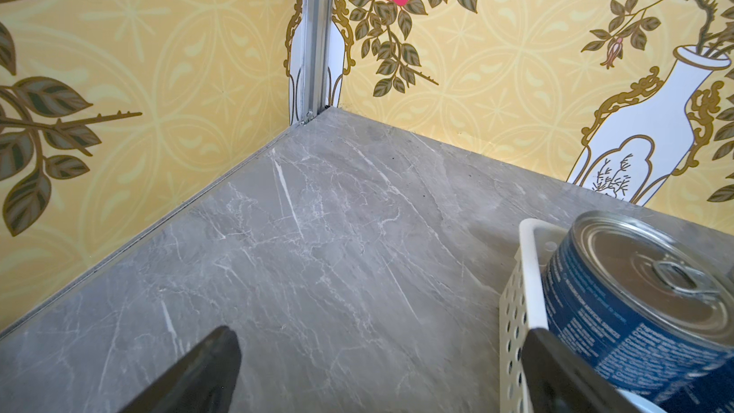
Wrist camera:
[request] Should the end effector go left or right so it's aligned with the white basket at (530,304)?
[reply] right
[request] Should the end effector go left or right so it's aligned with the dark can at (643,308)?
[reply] right
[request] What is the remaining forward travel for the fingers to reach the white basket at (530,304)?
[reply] 6 centimetres
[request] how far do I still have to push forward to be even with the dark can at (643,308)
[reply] 4 centimetres
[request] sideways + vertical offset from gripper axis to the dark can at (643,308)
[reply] right: 13 centimetres / down: 3 centimetres
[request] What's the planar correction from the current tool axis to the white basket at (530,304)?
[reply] right: 9 centimetres / down: 5 centimetres
